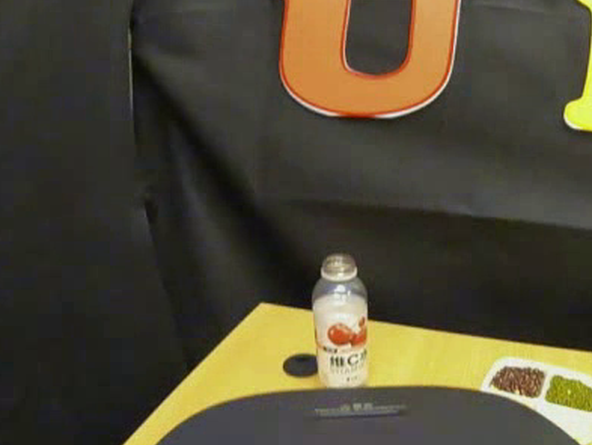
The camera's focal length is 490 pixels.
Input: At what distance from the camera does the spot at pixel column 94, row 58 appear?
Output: About 29.8 inches.
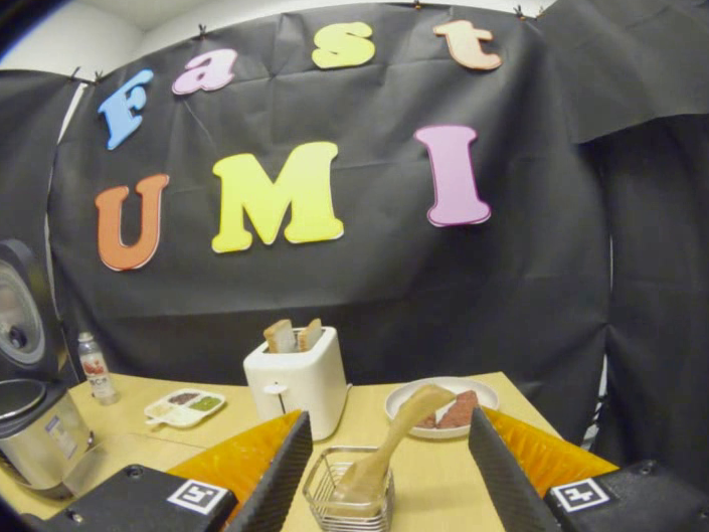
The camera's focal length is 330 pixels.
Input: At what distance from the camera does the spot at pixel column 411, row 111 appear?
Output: About 32.0 inches.
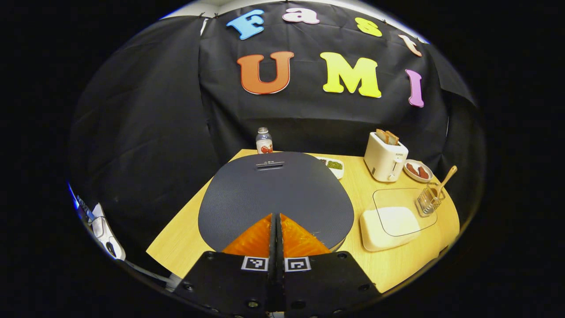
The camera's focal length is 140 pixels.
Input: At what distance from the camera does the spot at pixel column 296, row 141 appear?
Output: About 31.3 inches.
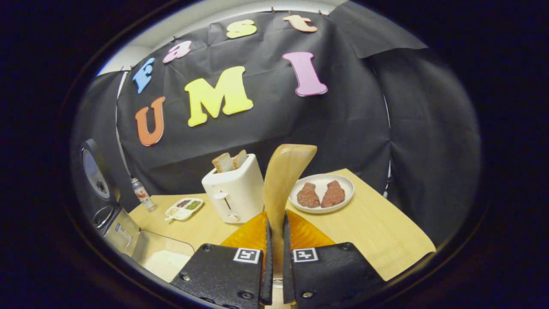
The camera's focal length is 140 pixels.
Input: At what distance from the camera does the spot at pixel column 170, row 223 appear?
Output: About 13.6 inches.
